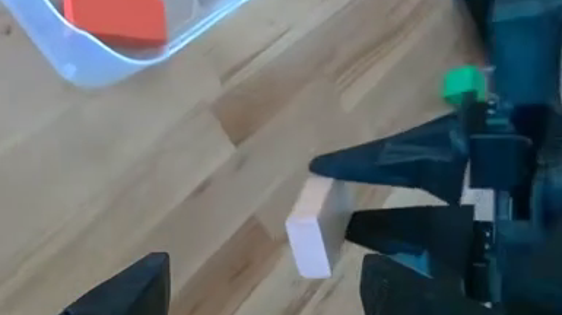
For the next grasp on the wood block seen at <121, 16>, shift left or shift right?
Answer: left
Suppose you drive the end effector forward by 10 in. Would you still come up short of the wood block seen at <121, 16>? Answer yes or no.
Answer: no
